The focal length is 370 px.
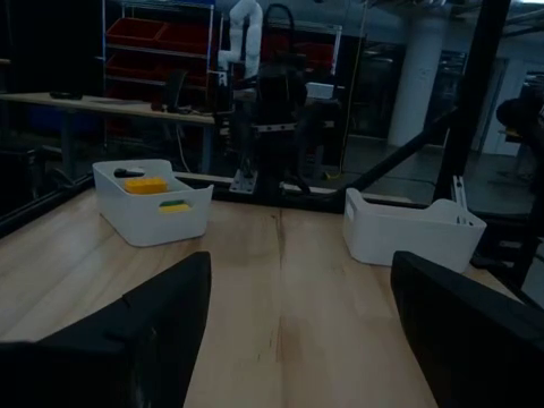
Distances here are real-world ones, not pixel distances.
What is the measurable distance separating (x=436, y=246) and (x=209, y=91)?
290.9cm

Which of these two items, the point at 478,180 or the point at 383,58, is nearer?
the point at 478,180

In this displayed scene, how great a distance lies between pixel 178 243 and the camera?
0.55 meters

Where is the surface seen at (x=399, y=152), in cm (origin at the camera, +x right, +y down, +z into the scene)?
(25.9, -10.4, 74.4)

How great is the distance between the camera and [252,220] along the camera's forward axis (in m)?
0.67

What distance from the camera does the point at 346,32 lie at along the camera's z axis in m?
3.85

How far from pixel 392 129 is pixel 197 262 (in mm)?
4641

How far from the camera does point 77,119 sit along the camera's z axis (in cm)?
328.0

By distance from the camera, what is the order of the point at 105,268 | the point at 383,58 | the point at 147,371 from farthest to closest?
the point at 383,58 > the point at 105,268 > the point at 147,371

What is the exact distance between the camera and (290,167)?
0.74 metres

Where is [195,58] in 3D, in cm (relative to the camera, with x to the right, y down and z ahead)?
(-70.2, -133.6, 337.3)

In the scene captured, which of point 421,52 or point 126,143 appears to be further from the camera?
point 421,52

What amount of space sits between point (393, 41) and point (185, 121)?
2850mm

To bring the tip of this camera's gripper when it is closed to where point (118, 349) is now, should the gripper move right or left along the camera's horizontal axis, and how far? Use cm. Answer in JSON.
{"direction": "left", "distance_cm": 3.4}

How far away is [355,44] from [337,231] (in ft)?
11.51

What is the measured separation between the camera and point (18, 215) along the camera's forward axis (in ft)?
1.77

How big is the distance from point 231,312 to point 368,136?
4.29 m

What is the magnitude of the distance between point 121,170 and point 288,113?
1.058 ft

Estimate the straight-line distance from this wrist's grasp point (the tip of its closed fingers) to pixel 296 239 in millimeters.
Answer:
499

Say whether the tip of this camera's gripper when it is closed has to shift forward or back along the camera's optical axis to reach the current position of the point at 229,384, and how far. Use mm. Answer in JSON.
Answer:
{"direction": "forward", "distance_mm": 197}

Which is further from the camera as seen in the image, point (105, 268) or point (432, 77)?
point (432, 77)

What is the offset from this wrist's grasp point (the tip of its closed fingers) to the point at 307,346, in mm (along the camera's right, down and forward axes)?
(25, 121, 253)

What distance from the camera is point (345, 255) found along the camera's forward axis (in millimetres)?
569

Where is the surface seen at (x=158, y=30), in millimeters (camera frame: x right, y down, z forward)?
(-1051, -1606, 3388)

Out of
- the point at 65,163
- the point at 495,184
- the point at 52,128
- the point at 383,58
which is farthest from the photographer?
the point at 383,58

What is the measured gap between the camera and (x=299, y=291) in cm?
45.8

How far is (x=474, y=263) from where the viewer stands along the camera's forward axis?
1.929 ft
